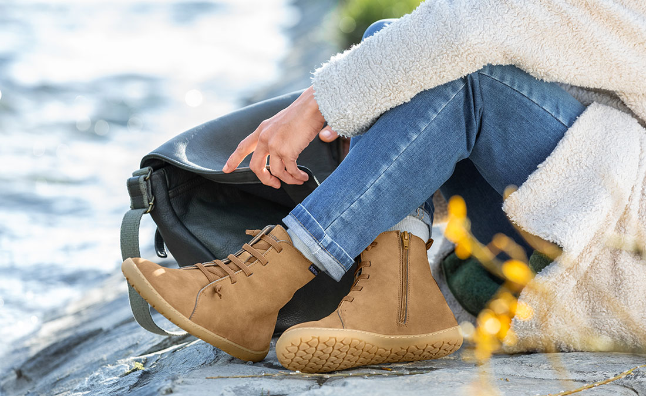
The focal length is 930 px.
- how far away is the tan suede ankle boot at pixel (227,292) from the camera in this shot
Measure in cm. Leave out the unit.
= 122
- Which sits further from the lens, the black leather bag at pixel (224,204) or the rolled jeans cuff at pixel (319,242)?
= black leather bag
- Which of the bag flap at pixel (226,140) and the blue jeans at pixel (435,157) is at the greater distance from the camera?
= bag flap
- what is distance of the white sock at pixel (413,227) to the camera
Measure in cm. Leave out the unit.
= 130
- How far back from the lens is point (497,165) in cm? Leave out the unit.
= 127
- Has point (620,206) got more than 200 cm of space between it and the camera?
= No
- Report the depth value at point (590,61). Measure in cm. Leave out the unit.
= 122
